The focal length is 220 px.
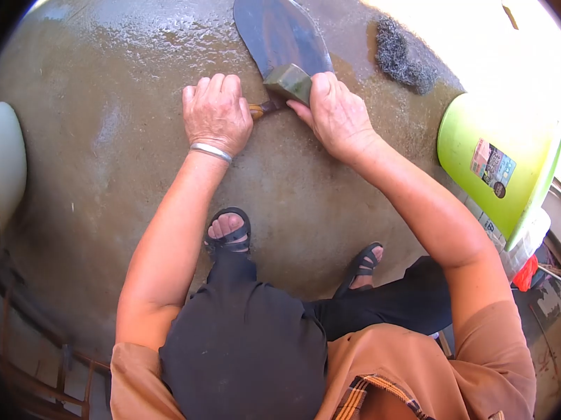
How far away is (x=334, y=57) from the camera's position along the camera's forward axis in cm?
27.5

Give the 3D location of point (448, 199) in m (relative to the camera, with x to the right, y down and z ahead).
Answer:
(0.209, -0.014, 0.208)

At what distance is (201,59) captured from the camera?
0.780 feet

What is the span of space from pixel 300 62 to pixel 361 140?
153 mm

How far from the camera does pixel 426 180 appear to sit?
0.221 meters

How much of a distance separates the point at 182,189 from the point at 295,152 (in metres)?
0.207

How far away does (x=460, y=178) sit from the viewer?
1.181 ft

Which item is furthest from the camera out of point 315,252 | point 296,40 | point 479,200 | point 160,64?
point 315,252

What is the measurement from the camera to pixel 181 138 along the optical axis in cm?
30.2

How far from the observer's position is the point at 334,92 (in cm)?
23.6

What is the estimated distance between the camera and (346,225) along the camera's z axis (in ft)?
1.686

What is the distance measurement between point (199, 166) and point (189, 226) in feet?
0.253

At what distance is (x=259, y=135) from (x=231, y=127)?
0.093 metres

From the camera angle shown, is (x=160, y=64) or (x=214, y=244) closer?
(x=160, y=64)

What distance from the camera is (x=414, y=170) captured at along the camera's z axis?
0.739 ft

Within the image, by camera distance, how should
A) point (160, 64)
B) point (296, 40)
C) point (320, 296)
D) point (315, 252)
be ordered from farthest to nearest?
point (320, 296) → point (315, 252) → point (296, 40) → point (160, 64)

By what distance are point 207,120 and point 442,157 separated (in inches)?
20.68

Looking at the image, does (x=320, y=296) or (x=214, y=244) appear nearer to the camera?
(x=214, y=244)

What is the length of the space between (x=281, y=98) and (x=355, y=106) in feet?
0.368

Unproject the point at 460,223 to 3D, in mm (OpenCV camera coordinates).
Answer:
(221, 16, 196)

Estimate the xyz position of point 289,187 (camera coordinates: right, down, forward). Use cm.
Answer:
(1.8, -4.4, 41.0)

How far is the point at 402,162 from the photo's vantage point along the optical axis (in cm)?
23.2

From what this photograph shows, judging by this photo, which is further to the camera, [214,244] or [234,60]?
[214,244]
